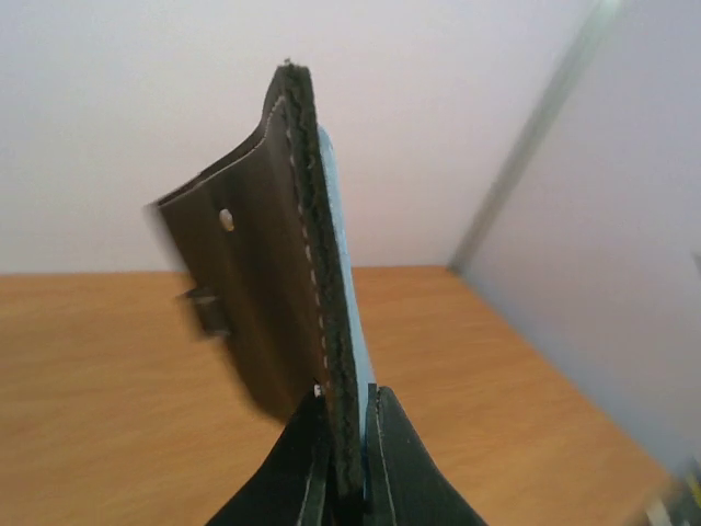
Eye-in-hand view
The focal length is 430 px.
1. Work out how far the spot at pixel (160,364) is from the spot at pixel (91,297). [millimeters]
136 mm
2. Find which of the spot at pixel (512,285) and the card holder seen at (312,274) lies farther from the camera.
The spot at pixel (512,285)
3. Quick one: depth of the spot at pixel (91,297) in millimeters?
524 mm
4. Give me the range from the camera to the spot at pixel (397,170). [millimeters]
733 mm
